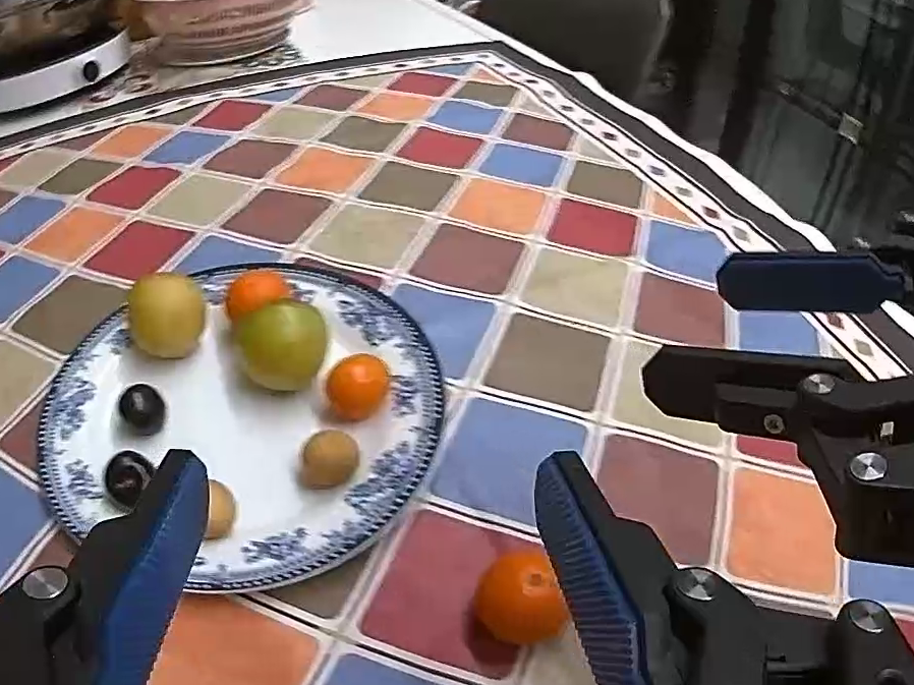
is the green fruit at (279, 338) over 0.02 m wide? Yep.
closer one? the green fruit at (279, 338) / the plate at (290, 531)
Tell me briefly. The plate, by the look of it.
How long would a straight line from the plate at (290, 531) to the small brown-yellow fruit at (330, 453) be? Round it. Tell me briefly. roughly 0.04 m
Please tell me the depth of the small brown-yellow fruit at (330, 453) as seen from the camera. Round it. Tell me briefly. 0.28 m.
